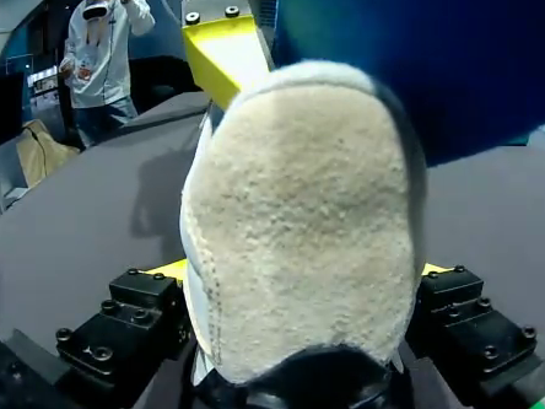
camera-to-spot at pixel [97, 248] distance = 175mm
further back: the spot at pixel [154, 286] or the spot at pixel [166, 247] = the spot at pixel [166, 247]
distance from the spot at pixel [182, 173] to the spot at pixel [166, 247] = 130mm
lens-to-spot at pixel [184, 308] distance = 84mm
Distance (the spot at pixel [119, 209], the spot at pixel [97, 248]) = 58mm
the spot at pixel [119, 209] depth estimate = 223mm
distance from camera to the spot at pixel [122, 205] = 230mm
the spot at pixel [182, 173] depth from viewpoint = 291mm
